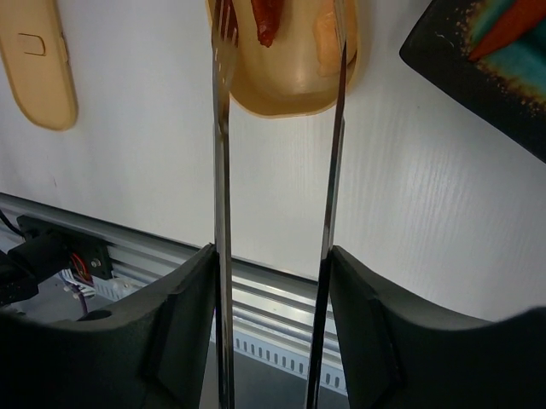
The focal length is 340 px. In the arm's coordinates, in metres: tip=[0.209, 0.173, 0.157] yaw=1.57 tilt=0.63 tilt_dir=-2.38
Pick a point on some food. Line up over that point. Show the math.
Food: pixel (524, 16)
Going straight down, the gripper lands at: (356, 163)
Error right in the image ≈ 0.086 m
Error up in the image ≈ 0.098 m
Image right, in the arm's axes = (cos(yaw), sin(yaw)) = (cos(1.57), sin(1.57)) = (0.001, 1.000)
Image up, in the arm's axes = (-sin(yaw), cos(yaw)) = (-1.000, 0.001)
Move = error right × image right + error up × image up = 0.086 × (0.001, 1.000) + 0.098 × (-1.000, 0.001) = (-0.098, 0.086) m
Target = tip + move = (0.209, 0.173) + (-0.098, 0.086) = (0.111, 0.259) m
Distance to move = √((-0.098)² + 0.086²) = 0.130 m
Lined up before the move (within 0.02 m)? 0.130 ≥ 0.02, so no
